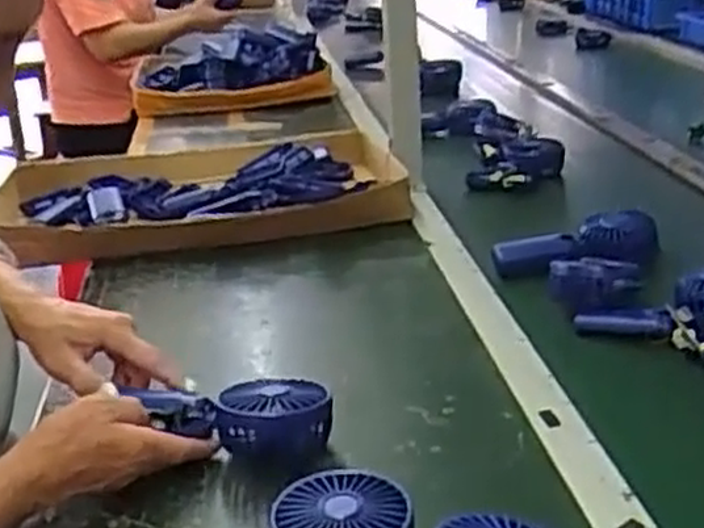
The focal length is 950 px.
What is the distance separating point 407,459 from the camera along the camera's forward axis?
717mm

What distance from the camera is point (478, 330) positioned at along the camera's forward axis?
0.884 metres

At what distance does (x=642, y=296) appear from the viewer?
88.4 centimetres

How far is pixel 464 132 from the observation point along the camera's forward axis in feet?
5.030

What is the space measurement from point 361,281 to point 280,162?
376 mm

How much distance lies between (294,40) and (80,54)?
0.589m

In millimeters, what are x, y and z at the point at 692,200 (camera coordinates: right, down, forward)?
(442, -83, 1222)

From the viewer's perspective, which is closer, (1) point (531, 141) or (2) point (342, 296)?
(2) point (342, 296)

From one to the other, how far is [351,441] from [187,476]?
0.129 metres

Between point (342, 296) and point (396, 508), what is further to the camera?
point (342, 296)

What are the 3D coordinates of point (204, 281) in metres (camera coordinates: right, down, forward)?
(-0.165, 0.020, 1.059)

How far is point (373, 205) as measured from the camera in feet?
3.813

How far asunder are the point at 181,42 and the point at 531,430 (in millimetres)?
1655

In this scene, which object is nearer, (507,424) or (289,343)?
(507,424)

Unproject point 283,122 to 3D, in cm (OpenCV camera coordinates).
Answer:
(-11.8, -24.2, 162.0)

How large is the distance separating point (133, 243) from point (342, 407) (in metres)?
0.421

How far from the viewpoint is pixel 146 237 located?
110.5 cm

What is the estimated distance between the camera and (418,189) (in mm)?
1291

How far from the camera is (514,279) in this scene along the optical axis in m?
1.006

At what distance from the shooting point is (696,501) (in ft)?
2.639

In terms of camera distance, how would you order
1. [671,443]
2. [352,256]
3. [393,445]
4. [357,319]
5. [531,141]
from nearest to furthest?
[393,445]
[671,443]
[357,319]
[352,256]
[531,141]

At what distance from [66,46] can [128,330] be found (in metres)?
1.657

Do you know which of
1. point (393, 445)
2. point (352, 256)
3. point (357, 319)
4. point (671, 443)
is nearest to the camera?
point (393, 445)
